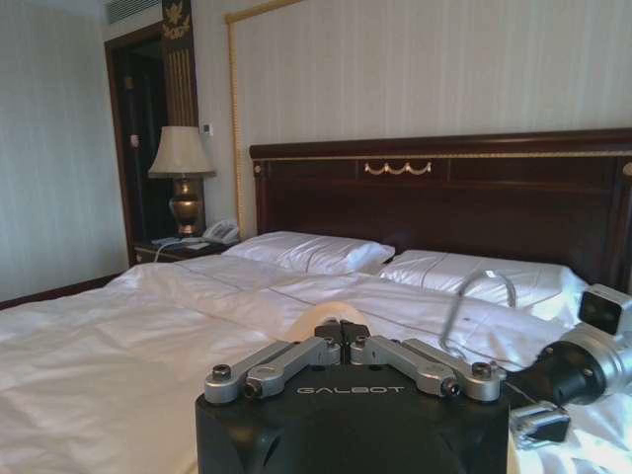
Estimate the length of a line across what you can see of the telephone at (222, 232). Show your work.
Actual size: about 20.6 cm
Edges: (205, 232), (238, 232)
Size in pixels = 238 - 205 = 33 px
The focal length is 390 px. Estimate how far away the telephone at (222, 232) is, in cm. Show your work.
Distance = focal length * actual size / size in pixels = 390 * 20.6 / 33 = 243.5 cm
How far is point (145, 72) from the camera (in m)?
3.373
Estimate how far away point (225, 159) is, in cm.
265.9
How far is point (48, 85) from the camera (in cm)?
301.2
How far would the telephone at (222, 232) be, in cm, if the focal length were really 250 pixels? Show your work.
Distance = focal length * actual size / size in pixels = 250 * 20.6 / 33 = 156.1 cm
